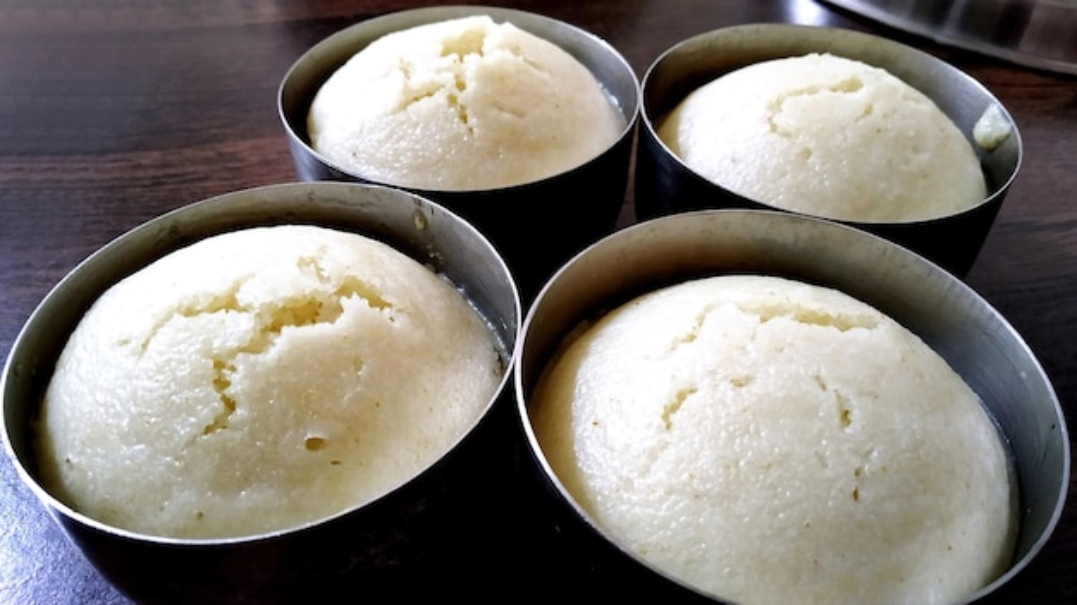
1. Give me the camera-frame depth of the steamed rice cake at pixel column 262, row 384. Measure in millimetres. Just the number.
190
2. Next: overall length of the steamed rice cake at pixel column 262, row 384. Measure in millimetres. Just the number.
73
